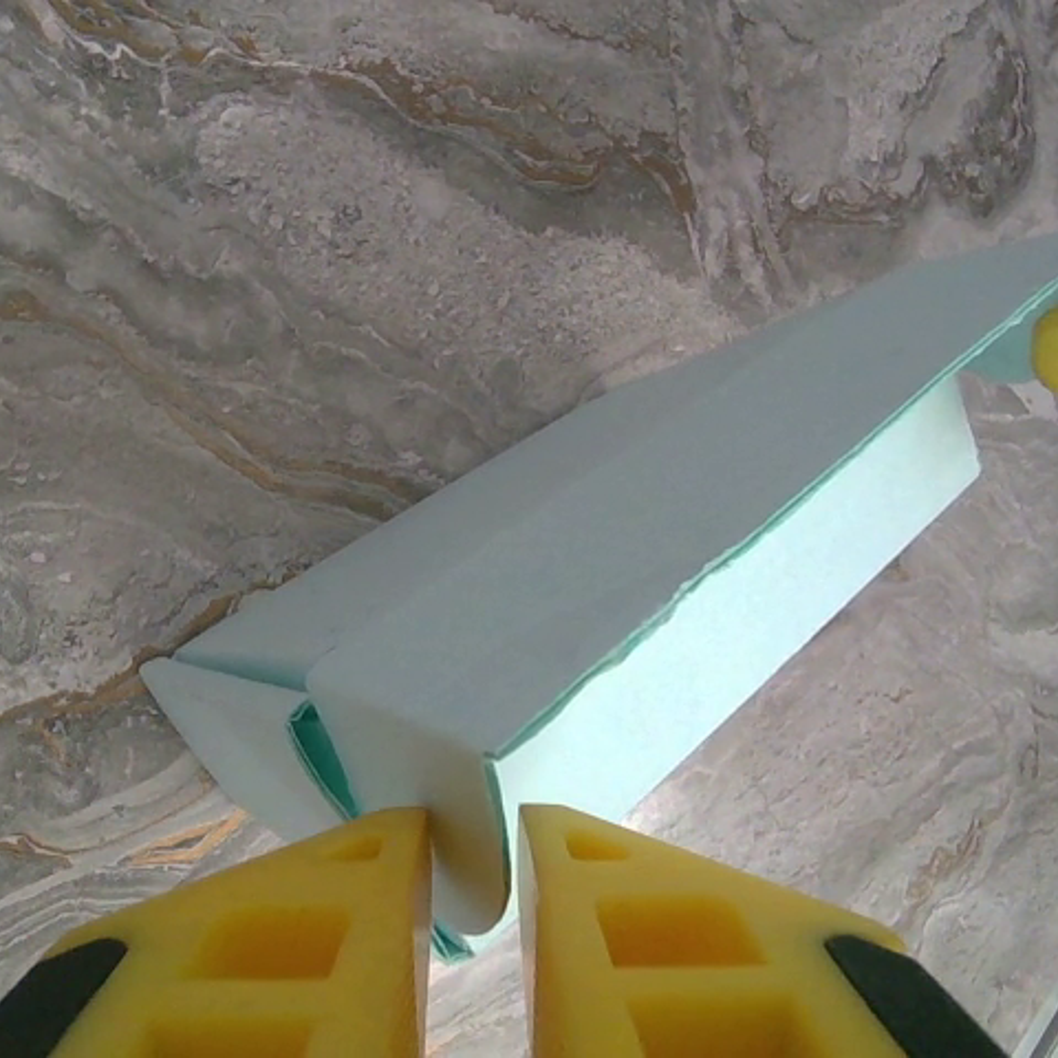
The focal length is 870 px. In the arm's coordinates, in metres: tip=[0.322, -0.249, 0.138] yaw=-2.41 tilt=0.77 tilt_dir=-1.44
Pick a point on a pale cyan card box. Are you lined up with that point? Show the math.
Pale cyan card box: pixel (554, 627)
Spot straight below the gripper: (468, 854)
Gap right in the picture ≈ 0.013 m
Gap up in the picture ≈ 0.025 m
Picture right, in the arm's axes = (cos(yaw), sin(yaw)) = (cos(-2.41), sin(-2.41)) = (-0.744, -0.668)
Picture up, in the arm's axes = (-sin(yaw), cos(yaw)) = (0.668, -0.744)
Move = gap right × picture right + gap up × picture up = 0.013 × (-0.744, -0.668) + 0.025 × (0.668, -0.744) = (0.007, -0.027) m
Target = tip + move = (0.322, -0.249) + (0.007, -0.027) = (0.329, -0.276) m
Distance to move = √(0.007² + (-0.027)²) = 0.028 m
Lined up (within 0.02 m)? 0.028 ≥ 0.02, so no
